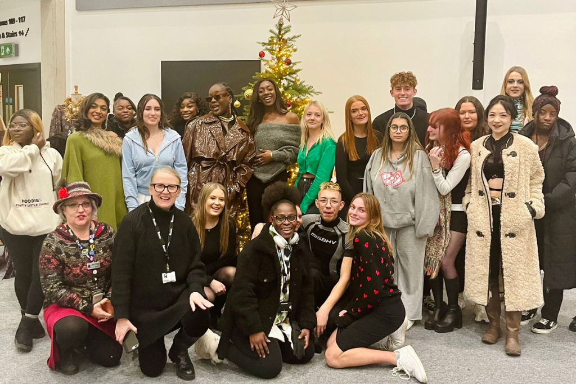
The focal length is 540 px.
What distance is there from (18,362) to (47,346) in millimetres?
281

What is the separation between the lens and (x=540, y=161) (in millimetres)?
3949

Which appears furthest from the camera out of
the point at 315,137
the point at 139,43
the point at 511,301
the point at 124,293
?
the point at 139,43

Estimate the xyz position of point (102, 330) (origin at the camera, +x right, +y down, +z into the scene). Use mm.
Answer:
(-1178, 875, 3400)

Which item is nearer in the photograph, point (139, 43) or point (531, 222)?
point (531, 222)

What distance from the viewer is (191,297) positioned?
325 cm

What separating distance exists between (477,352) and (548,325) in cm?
88

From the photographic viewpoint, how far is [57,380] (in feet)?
10.7

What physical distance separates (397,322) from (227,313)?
3.70ft

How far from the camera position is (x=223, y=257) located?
4008 millimetres

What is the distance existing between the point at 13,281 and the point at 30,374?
96.3 inches

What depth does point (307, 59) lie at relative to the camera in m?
7.28

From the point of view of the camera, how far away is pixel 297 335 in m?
3.49

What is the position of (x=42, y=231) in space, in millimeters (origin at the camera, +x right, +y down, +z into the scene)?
(-1815, 293, 3965)

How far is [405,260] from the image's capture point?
4191 mm

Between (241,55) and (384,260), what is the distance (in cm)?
470

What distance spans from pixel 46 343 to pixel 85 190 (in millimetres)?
1266

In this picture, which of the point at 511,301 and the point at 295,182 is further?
the point at 295,182

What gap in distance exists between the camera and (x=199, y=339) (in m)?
3.57

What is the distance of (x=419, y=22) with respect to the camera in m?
6.87

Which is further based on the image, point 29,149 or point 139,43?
point 139,43

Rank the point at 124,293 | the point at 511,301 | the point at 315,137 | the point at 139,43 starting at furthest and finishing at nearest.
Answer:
the point at 139,43 > the point at 315,137 > the point at 511,301 > the point at 124,293

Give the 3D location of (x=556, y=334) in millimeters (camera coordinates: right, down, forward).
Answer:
(2124, 1130, 4250)
